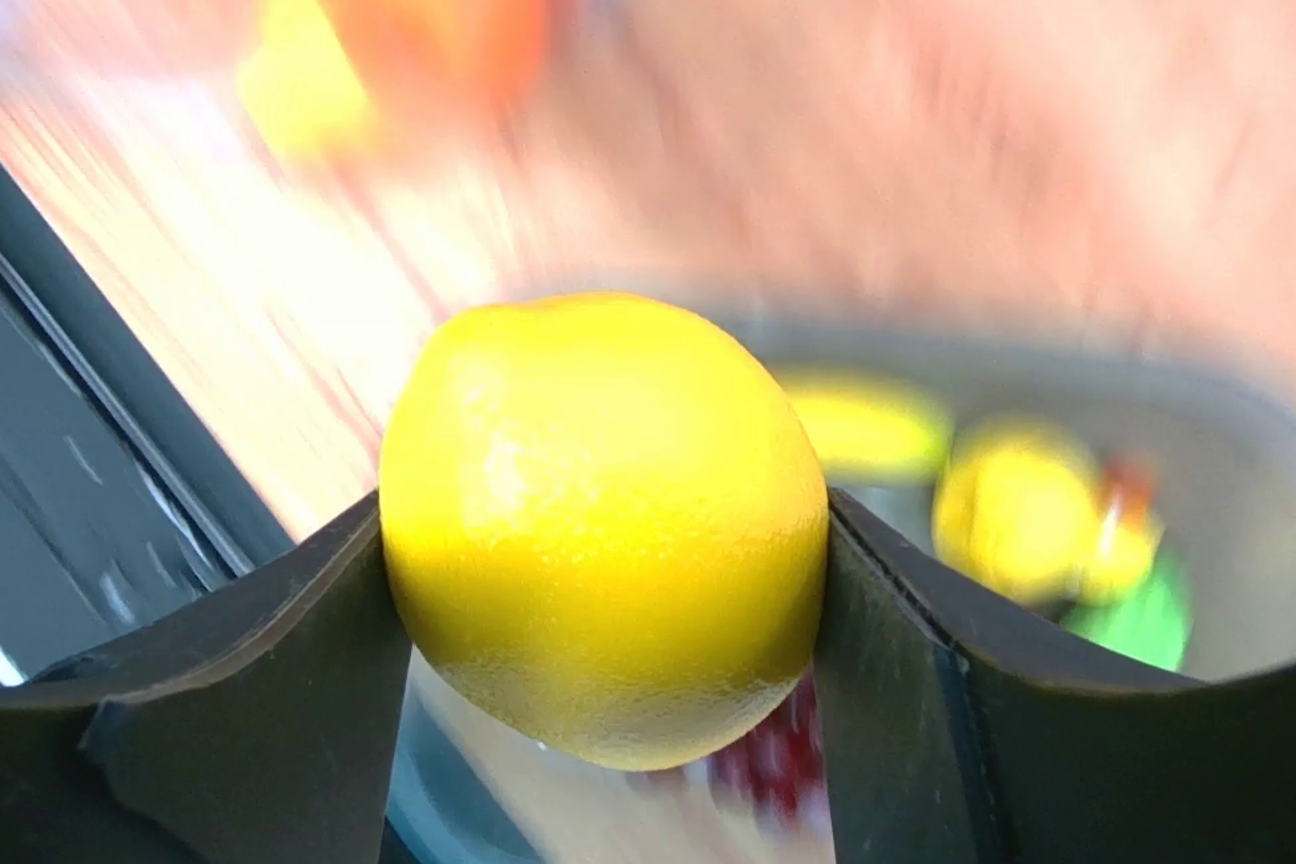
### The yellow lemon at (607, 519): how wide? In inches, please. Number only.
2.5

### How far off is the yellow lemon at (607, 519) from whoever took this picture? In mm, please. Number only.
106

